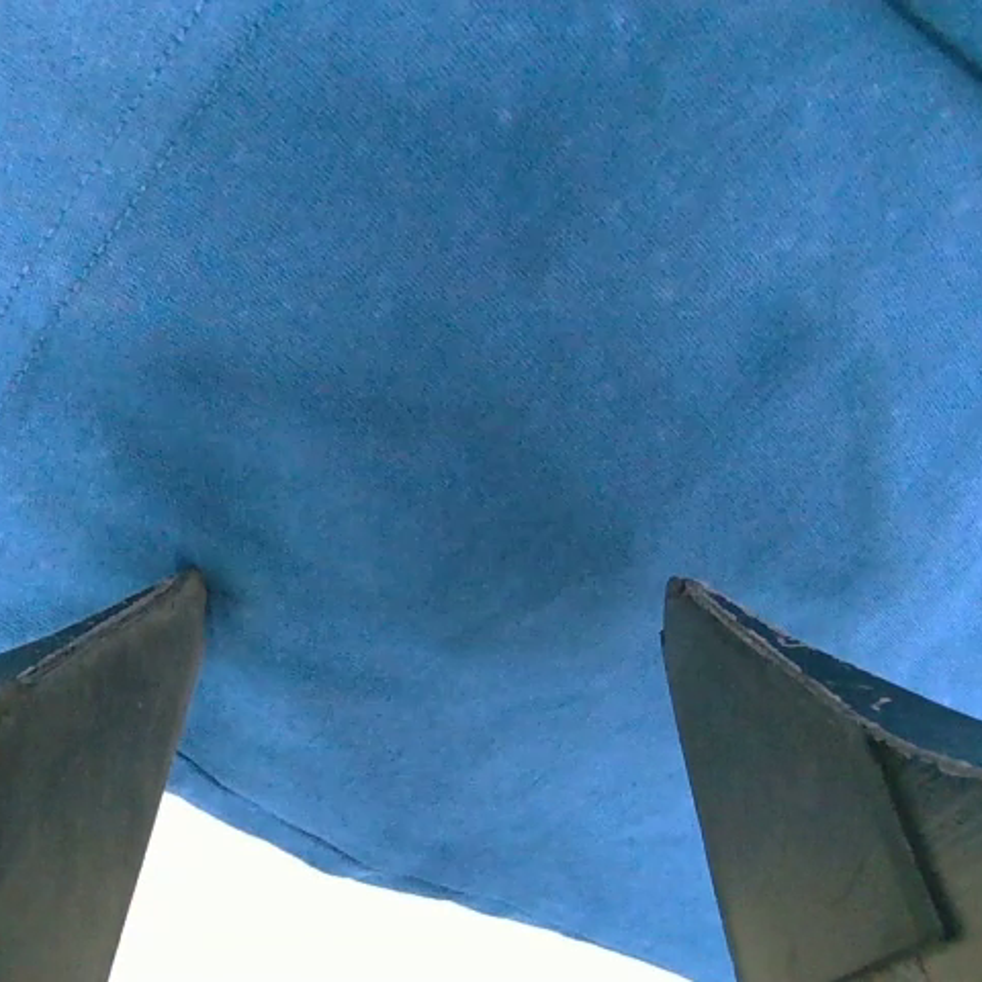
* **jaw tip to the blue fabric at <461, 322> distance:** 2 inches
